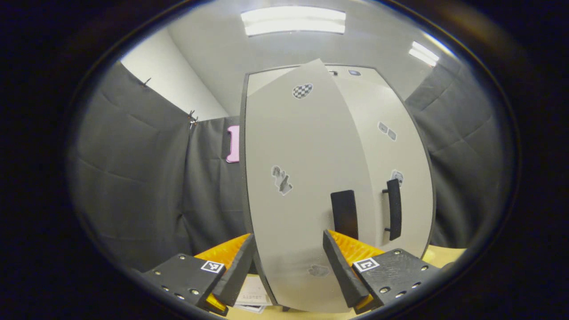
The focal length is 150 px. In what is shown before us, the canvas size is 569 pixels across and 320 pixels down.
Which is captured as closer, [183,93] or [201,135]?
[201,135]

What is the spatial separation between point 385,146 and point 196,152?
1073 mm

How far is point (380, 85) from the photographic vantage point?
0.372m

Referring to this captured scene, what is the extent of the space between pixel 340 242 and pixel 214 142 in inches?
40.64

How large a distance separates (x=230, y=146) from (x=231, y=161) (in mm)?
136

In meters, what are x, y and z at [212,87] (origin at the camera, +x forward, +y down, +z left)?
(2.087, -1.607, 1.372)

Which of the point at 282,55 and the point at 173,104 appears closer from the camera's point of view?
the point at 173,104

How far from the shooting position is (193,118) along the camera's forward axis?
104.6 cm

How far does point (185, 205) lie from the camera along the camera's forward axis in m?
0.706

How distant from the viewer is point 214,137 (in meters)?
0.960

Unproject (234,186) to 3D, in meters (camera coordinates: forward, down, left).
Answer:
(0.794, 0.161, 0.295)

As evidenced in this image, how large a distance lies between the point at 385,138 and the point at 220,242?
3.105ft

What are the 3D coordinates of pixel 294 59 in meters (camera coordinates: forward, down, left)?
(1.635, -1.776, -0.149)

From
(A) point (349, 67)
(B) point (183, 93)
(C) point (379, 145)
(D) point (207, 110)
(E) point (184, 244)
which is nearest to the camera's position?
(C) point (379, 145)

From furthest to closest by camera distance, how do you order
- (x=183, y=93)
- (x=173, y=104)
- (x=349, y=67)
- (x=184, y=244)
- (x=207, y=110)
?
(x=207, y=110), (x=183, y=93), (x=173, y=104), (x=184, y=244), (x=349, y=67)

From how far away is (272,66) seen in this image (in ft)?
5.809

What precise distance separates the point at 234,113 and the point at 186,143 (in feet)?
7.724

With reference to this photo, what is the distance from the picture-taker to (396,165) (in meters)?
0.273

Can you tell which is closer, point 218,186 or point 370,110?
point 370,110

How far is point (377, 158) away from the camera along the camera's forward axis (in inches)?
11.36

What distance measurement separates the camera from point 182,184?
767mm

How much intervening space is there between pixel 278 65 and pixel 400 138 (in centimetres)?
225.7

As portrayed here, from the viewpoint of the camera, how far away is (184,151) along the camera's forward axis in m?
0.873
